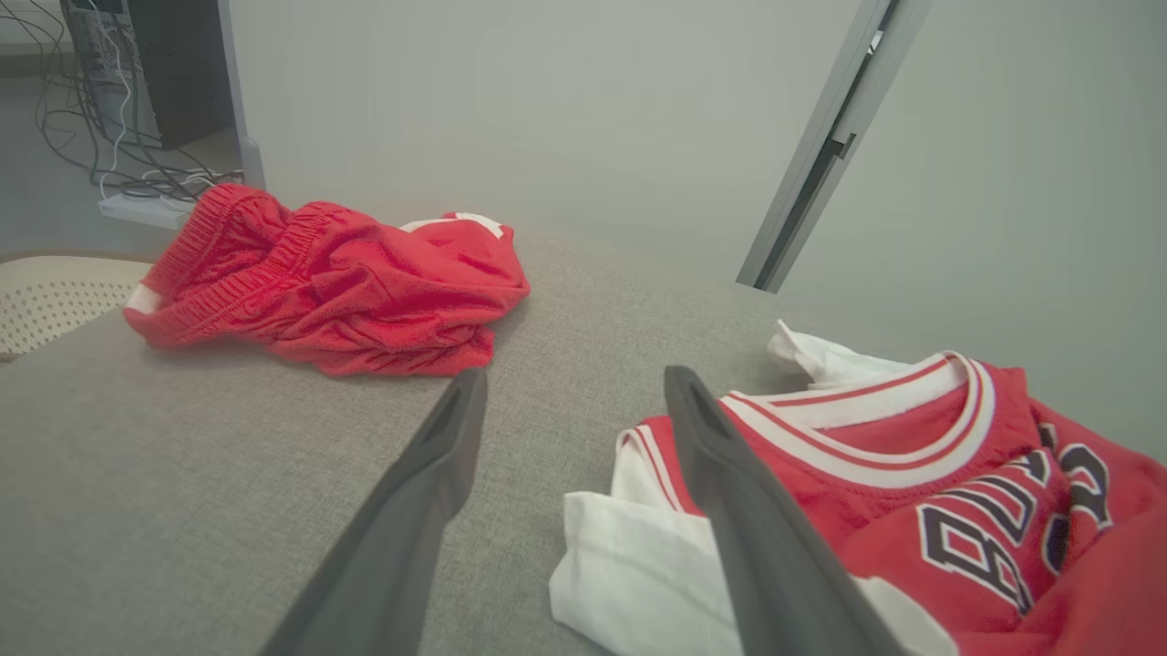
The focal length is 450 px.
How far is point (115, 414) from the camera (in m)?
0.193
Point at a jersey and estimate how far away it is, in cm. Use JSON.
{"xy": [970, 499], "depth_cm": 19.3}
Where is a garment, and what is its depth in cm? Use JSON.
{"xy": [362, 297], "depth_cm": 21.0}
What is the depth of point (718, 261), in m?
0.752
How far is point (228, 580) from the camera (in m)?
0.150
